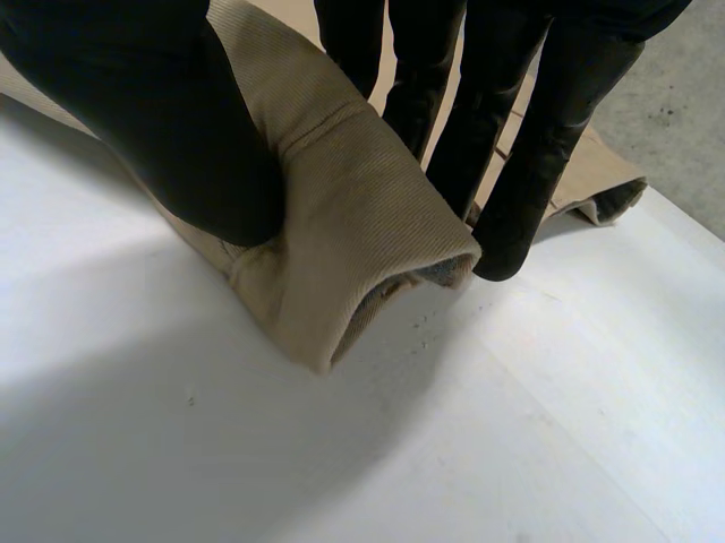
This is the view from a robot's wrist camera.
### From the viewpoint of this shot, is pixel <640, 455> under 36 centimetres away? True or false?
True

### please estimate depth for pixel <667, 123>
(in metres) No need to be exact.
0.55 metres

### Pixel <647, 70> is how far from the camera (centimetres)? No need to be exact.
55 centimetres

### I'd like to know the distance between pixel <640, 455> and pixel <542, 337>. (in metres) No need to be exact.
0.05 metres

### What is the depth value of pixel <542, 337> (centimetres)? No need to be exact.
19 centimetres

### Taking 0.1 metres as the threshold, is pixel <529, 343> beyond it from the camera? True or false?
True

